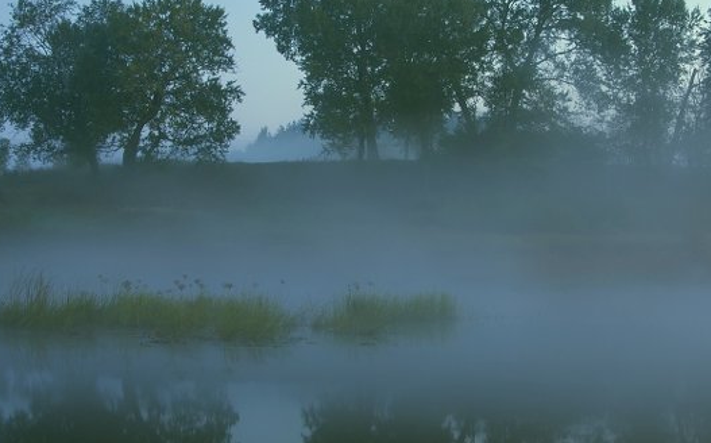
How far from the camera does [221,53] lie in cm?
4888

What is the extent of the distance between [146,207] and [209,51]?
927 cm

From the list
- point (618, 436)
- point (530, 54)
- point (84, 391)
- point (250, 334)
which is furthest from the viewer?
point (530, 54)

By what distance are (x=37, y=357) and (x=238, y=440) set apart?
6764 millimetres

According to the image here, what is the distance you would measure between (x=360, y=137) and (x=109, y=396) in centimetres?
3423

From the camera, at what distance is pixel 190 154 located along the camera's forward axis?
48342 mm

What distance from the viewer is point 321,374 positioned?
16.5 m

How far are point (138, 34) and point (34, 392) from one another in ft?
108

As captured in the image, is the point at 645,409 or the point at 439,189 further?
the point at 439,189

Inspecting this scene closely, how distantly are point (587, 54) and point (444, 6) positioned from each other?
7.87 m

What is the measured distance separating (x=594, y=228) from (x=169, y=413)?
2529 centimetres

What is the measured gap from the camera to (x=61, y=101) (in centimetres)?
4958

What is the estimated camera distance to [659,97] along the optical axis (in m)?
48.9

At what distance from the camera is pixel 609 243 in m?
33.6

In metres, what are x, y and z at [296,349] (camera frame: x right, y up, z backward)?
(-0.88, -1.90, -18.93)

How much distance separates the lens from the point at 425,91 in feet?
145

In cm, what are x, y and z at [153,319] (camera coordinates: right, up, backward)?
(-328, -160, -2087)

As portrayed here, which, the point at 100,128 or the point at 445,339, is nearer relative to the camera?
the point at 445,339

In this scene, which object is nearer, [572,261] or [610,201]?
[572,261]

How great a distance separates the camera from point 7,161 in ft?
175

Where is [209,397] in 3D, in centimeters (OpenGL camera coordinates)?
(-168, -204, -1476)

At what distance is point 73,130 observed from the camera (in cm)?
4914

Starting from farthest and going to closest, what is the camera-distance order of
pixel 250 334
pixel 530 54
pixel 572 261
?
pixel 530 54
pixel 572 261
pixel 250 334
